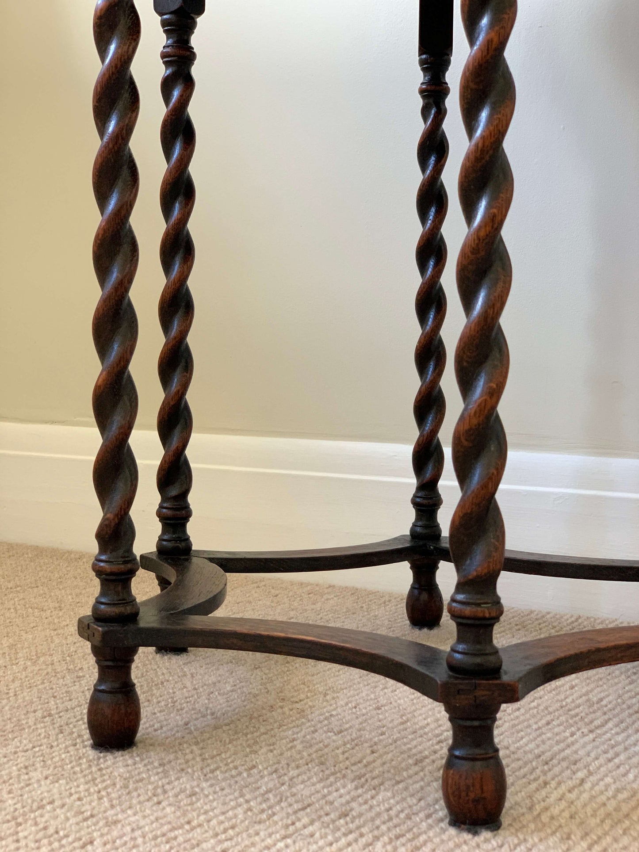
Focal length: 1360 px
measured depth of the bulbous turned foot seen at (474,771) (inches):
37
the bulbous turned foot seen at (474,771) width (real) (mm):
43
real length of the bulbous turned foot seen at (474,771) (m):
0.09
